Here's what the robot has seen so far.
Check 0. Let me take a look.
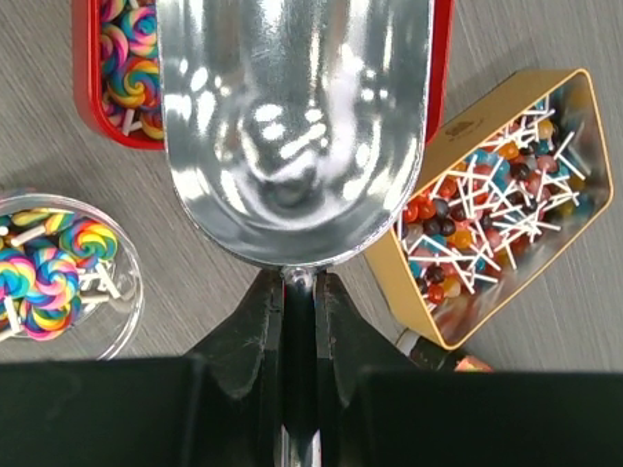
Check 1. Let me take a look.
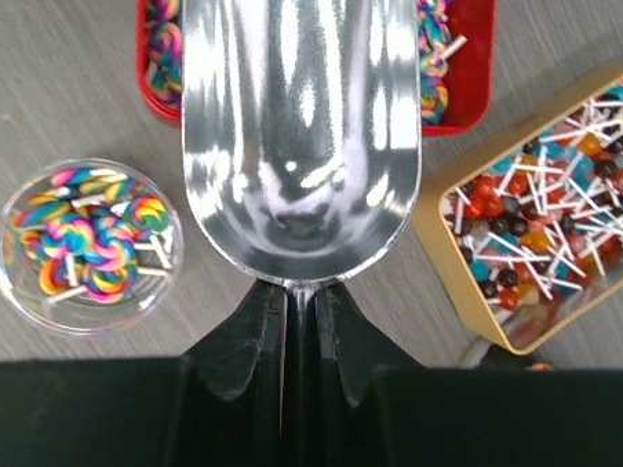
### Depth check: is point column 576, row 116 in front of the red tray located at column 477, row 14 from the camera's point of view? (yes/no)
No

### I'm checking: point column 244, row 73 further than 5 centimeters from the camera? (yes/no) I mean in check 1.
Yes

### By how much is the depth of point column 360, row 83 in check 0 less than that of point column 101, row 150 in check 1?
17.7 centimeters

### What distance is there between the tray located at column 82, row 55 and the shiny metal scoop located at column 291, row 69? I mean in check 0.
Around 15.1 centimeters

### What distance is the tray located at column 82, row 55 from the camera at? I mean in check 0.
Around 22.6 centimeters

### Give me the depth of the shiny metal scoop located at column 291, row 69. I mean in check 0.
Around 11.4 centimeters

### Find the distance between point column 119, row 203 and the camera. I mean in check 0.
Around 28.0 centimeters

